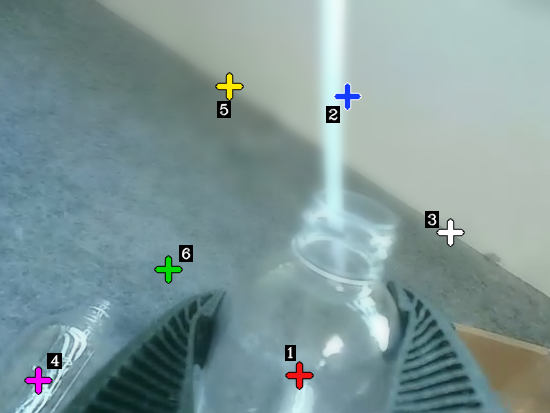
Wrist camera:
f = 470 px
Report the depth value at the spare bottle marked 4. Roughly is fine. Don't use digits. twenty-one centimetres
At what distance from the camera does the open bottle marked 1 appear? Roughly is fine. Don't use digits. ten centimetres
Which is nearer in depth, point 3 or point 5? point 3
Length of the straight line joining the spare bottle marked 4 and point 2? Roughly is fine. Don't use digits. thirty-six centimetres
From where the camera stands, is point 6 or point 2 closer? point 6
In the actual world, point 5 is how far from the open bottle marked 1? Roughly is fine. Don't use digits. forty-seven centimetres
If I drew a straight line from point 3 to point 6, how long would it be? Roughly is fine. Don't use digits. twenty-nine centimetres
